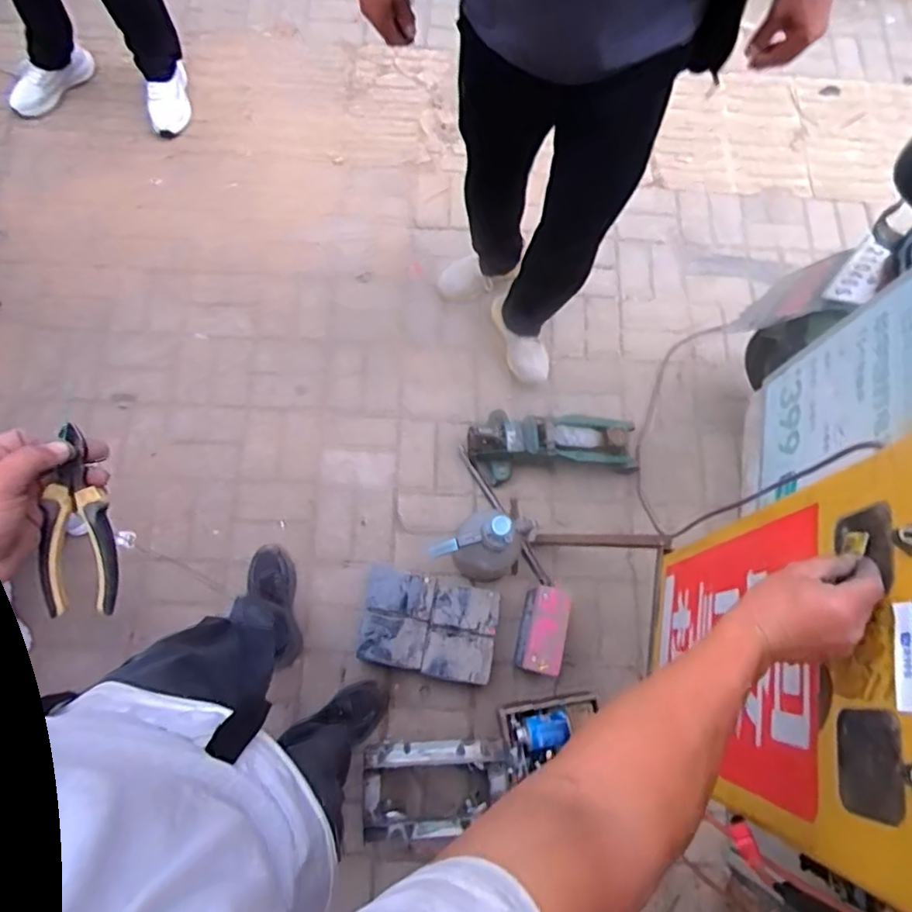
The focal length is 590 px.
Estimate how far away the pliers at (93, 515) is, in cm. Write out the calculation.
Edges: (62, 426), (62, 615)
Physical span parallel to the image plane ≈ 15.4 cm
Span in the image = 615 - 426 = 189 px
Distance from the camera = focal length * physical span / span in the image = 590 * 15.4 / 189 = 48.1 cm
